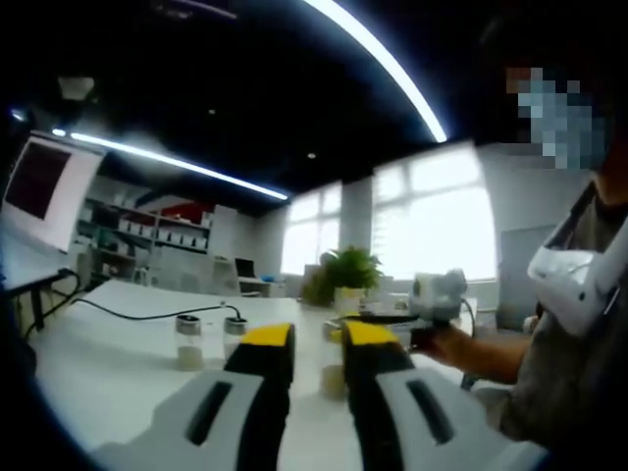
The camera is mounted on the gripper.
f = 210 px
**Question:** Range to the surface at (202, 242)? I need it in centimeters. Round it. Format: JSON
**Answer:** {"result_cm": 449}

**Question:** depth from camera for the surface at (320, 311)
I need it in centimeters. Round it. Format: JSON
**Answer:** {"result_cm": 101}

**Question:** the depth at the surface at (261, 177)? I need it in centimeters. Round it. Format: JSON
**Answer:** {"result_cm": 428}

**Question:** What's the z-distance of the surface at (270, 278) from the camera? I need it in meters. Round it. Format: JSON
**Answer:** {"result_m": 3.69}

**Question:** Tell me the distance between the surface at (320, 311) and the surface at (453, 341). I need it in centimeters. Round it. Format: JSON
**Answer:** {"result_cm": 86}

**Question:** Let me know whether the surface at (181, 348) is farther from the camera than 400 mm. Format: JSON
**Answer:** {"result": false}

